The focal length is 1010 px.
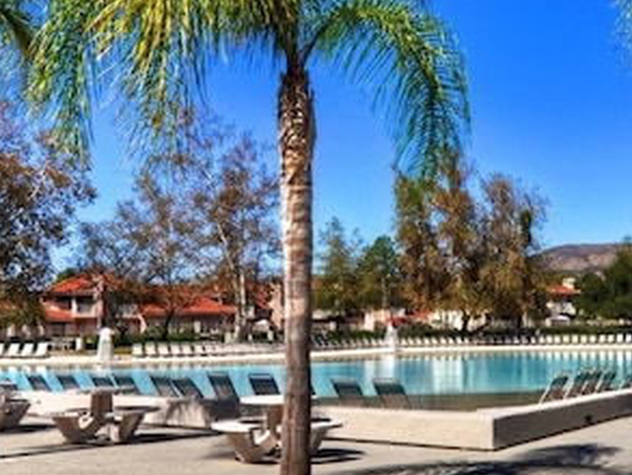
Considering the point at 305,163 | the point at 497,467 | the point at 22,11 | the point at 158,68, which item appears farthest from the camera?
the point at 22,11

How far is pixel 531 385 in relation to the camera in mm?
29696

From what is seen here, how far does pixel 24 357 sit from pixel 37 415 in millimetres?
32269

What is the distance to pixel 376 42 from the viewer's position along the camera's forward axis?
9479 mm

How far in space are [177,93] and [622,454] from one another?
750cm

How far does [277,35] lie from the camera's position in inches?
344

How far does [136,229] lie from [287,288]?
52.1 meters

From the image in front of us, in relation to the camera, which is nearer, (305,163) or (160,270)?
(305,163)

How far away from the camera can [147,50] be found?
700 cm

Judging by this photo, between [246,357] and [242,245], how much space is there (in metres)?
9.89

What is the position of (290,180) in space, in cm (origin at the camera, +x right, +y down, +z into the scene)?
(-22, -50, 879)

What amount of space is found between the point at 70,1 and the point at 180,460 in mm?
6146

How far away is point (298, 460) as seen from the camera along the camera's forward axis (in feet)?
28.1

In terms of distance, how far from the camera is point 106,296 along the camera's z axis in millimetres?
75266

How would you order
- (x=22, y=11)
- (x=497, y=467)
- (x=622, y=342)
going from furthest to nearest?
(x=622, y=342), (x=22, y=11), (x=497, y=467)

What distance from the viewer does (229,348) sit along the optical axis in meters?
53.1

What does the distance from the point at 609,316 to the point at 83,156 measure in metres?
69.3

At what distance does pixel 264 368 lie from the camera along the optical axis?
141 feet

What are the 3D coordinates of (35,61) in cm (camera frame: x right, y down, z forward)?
(-225, -143, 838)

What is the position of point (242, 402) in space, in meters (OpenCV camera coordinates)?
(-1.09, 2.50, 15.71)

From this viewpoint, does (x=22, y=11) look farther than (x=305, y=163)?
Yes

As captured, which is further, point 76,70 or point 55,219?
point 55,219

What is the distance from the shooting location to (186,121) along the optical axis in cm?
718
